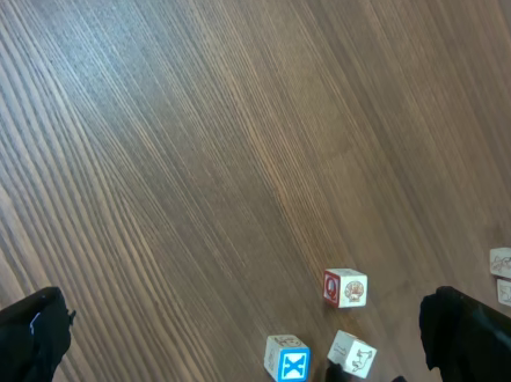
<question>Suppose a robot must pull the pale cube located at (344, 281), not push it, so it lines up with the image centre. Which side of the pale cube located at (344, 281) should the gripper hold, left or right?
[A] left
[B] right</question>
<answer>[A]</answer>
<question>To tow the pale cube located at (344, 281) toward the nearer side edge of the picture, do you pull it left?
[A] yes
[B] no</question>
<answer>[B]</answer>
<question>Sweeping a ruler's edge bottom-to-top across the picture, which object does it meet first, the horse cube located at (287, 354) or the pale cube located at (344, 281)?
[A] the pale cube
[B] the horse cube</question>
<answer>[B]</answer>
